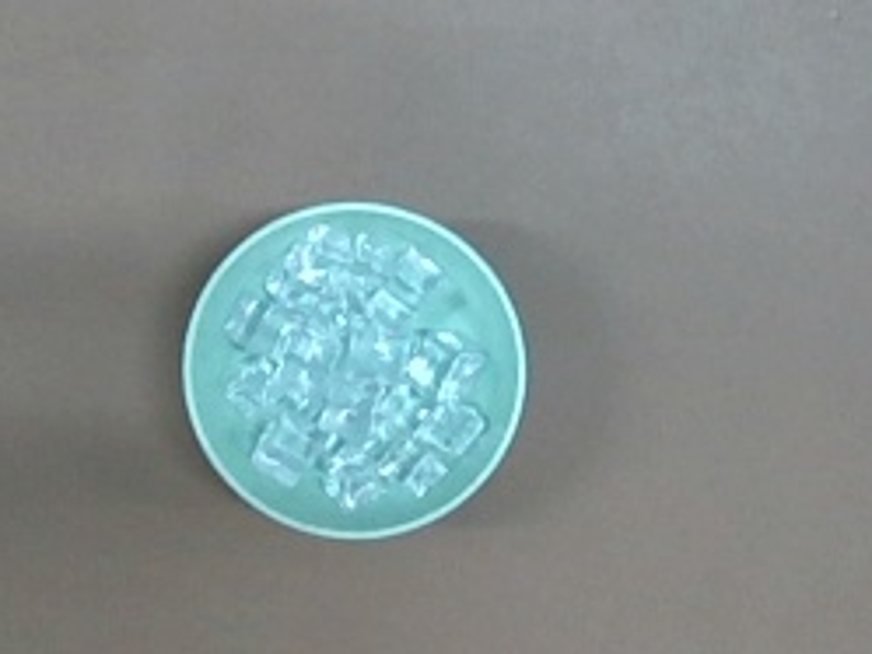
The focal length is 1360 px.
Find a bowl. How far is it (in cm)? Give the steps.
Location: (471, 302)
Opposite edges: (183, 370), (527, 370)
Size in the image = 527 − 183 = 344 px
Real size ≈ 13.9 cm
Depth = focal length × real size ÷ size in the image = 1360 × 13.9 ÷ 344 = 55.0 cm
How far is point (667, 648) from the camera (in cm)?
61.1
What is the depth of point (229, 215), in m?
0.574
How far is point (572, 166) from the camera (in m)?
0.578
